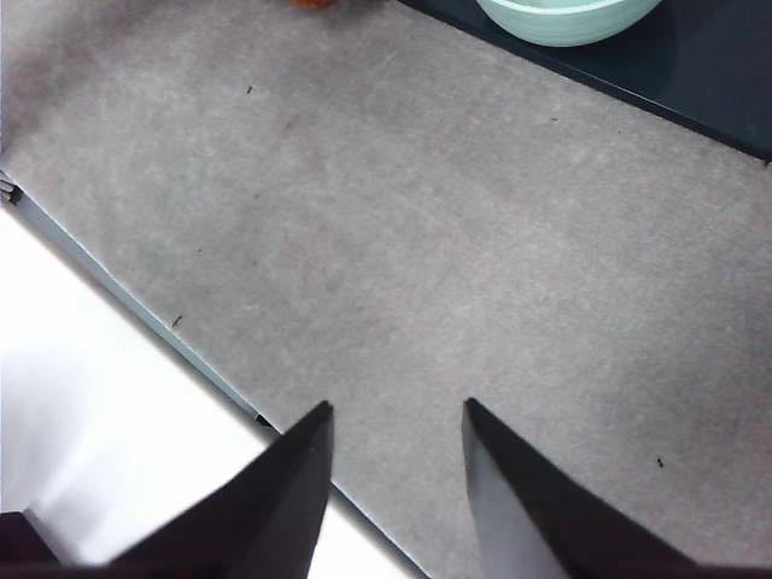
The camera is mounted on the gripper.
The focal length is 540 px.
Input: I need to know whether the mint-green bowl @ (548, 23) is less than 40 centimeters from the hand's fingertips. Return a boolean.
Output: true
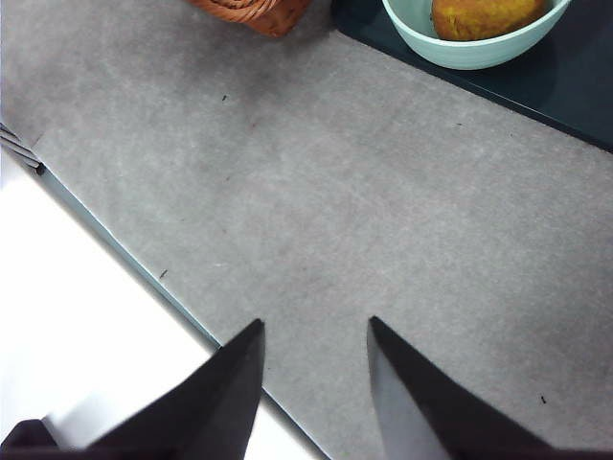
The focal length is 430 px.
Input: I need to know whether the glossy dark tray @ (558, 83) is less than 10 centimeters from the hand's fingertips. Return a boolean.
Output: false
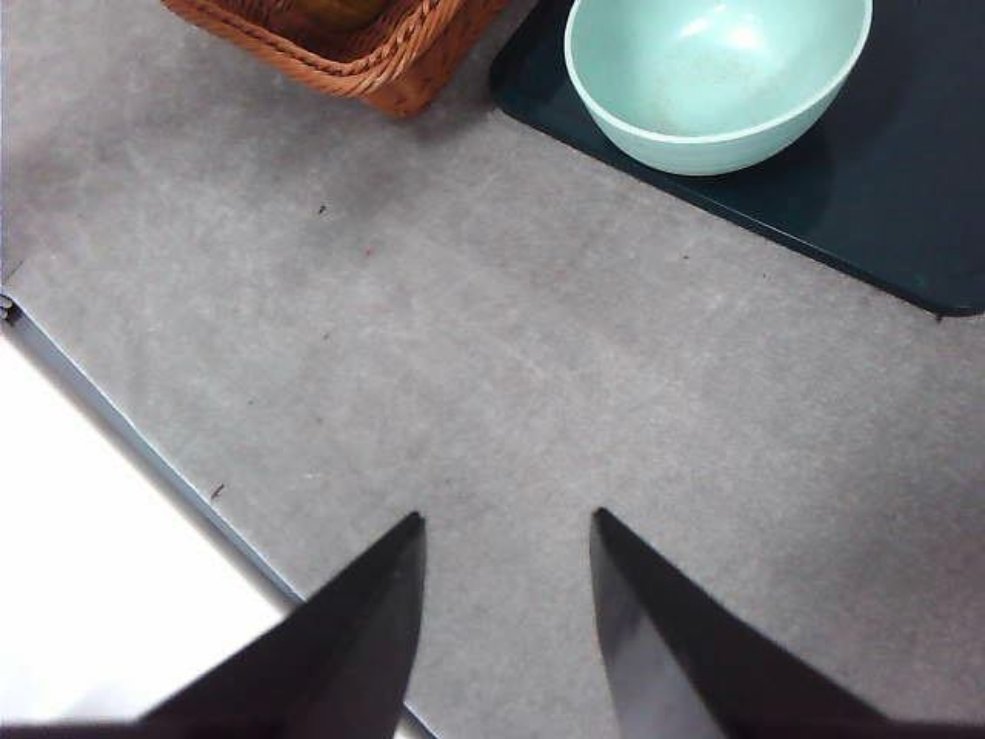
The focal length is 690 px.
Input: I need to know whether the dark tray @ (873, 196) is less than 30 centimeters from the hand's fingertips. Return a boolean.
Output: true
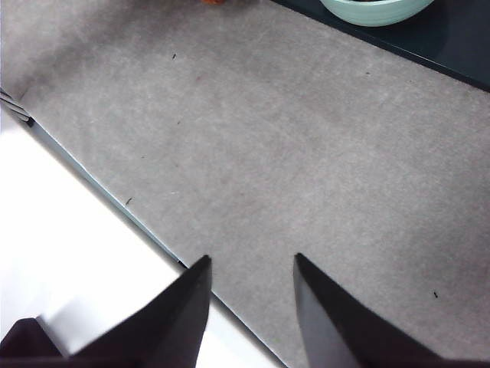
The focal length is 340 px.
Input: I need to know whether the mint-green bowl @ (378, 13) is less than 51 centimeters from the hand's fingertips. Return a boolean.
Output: true
